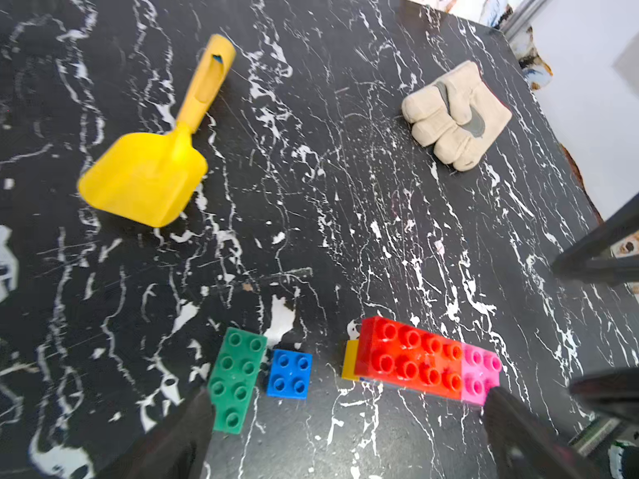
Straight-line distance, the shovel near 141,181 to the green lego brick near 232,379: 167 mm.
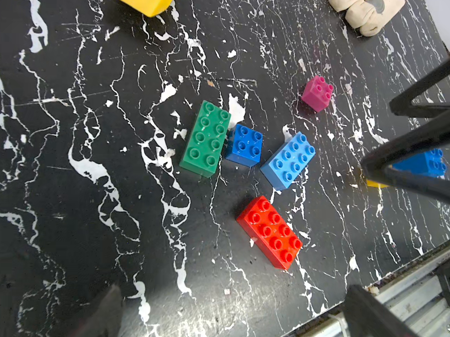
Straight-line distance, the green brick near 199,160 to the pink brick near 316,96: 178 mm.
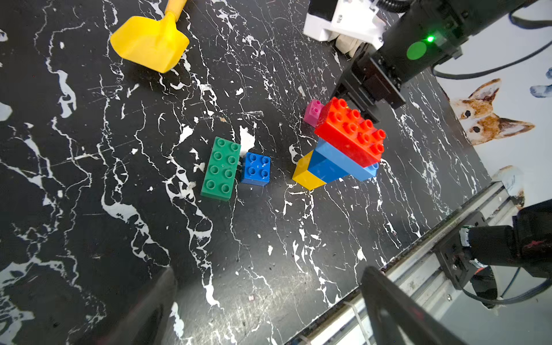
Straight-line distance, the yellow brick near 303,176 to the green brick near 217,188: 110 mm.
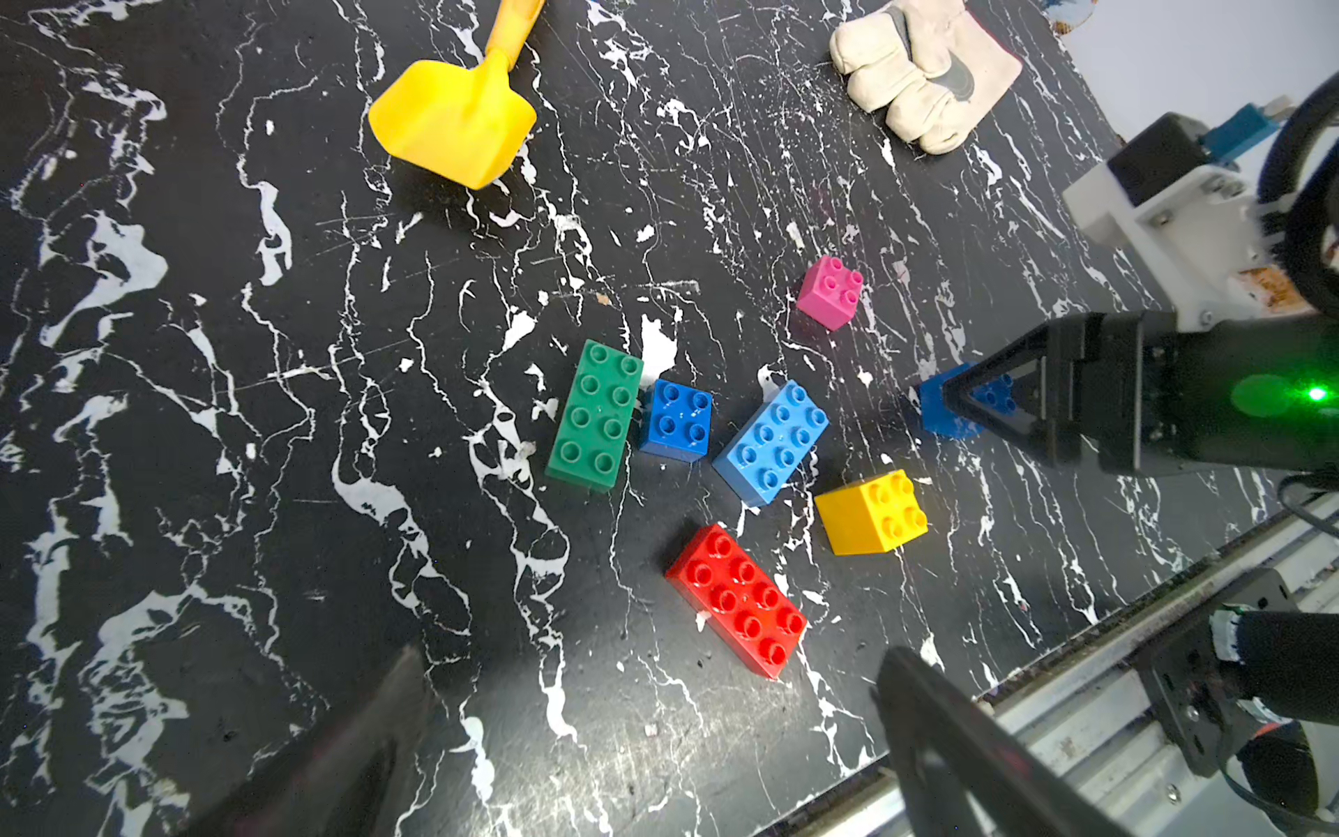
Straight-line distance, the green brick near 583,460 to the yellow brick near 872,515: 145 mm.
